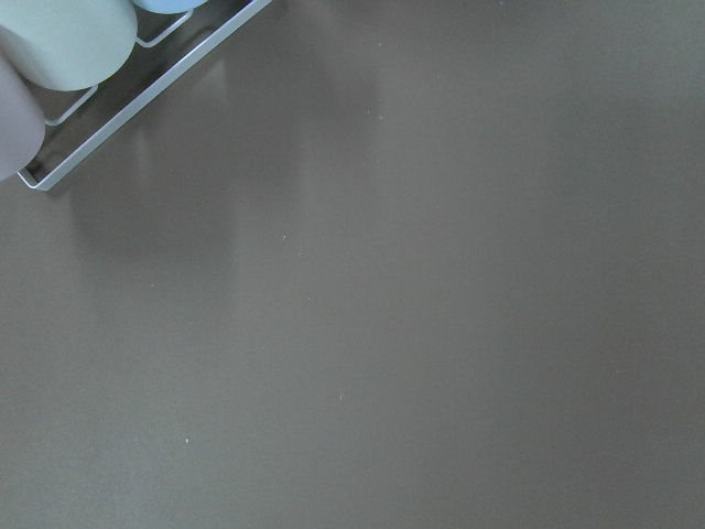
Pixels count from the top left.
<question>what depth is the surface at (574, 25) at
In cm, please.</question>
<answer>Estimated at 36.9 cm.</answer>
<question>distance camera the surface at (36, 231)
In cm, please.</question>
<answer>About 38.2 cm from the camera.</answer>
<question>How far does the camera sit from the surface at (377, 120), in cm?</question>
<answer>I'd estimate 37.4 cm.</answer>
